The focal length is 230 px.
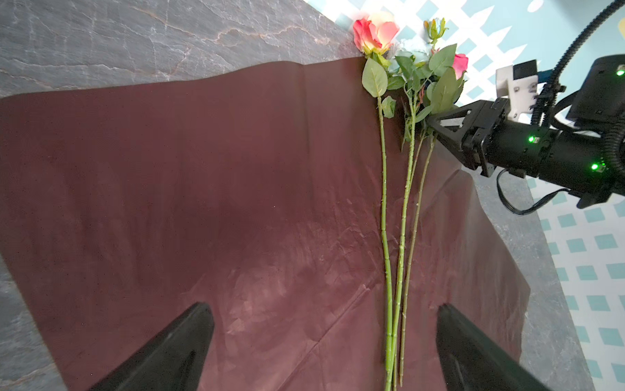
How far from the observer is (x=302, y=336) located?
21.7 centimetres

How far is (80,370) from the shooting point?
0.15 meters

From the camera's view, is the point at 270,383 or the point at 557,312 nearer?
the point at 270,383

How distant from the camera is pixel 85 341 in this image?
6.10 inches

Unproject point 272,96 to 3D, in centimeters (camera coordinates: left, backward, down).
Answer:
(4.8, -28.3, -11.4)

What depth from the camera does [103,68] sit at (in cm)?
20.5

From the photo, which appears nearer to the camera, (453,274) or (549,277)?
(453,274)

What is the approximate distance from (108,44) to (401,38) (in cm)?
47.2

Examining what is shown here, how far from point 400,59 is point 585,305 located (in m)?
0.67

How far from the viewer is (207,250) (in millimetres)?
201

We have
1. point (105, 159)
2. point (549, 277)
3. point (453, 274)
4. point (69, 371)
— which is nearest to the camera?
point (69, 371)

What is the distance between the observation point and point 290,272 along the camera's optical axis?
0.751ft

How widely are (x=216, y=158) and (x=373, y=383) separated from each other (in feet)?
0.85

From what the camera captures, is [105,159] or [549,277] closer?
[105,159]

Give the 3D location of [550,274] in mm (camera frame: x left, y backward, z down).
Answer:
(-546, -512, 170)

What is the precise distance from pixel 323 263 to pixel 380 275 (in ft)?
0.26

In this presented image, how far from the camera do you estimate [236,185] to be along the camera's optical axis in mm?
229

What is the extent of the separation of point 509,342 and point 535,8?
53.7cm

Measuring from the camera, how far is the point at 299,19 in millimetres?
354

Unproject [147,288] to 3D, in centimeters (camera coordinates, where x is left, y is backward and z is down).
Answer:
(11.9, -17.6, 6.3)

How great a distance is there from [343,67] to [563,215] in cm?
68.8

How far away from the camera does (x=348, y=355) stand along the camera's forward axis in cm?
23.1

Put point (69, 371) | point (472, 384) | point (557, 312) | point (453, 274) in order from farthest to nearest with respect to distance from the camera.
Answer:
point (557, 312)
point (453, 274)
point (69, 371)
point (472, 384)
